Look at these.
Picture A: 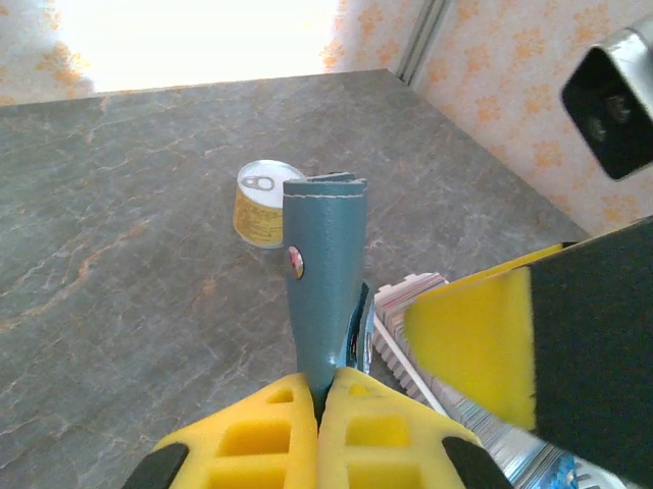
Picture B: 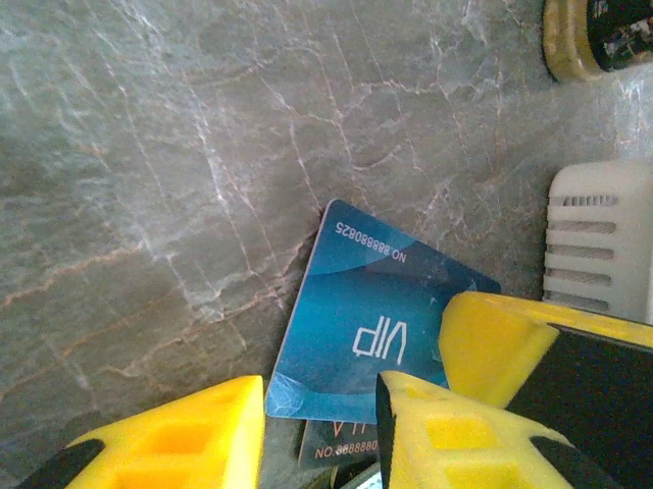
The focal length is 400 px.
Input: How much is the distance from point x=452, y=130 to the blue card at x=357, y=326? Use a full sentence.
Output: The straight-line distance between point x=452, y=130 and the blue card at x=357, y=326 is 6.9 cm.
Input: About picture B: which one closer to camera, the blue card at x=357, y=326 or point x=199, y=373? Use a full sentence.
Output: Looking at the blue card at x=357, y=326 and point x=199, y=373, what sits nearer the lens is point x=199, y=373.
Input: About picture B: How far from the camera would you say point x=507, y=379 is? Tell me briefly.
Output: The camera depth at point x=507, y=379 is 9.4 cm.
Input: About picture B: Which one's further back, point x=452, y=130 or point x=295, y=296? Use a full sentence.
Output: Of point x=452, y=130 and point x=295, y=296, the one farther from the camera is point x=452, y=130.
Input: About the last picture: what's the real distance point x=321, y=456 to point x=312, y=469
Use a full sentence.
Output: The direct distance between point x=321, y=456 and point x=312, y=469 works out to 0.4 cm.
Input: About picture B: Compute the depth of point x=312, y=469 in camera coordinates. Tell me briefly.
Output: The camera depth at point x=312, y=469 is 10.6 cm.
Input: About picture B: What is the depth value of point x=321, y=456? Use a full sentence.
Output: As far as I can tell, point x=321, y=456 is 10.7 cm from the camera.
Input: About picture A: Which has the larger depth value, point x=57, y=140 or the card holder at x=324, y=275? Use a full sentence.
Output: Ranking point x=57, y=140 and the card holder at x=324, y=275 by depth, the farther comes out as point x=57, y=140.
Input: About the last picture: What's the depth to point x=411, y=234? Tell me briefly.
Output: The z-distance from the camera to point x=411, y=234 is 12.0 cm.
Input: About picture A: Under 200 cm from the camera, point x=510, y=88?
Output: Yes.
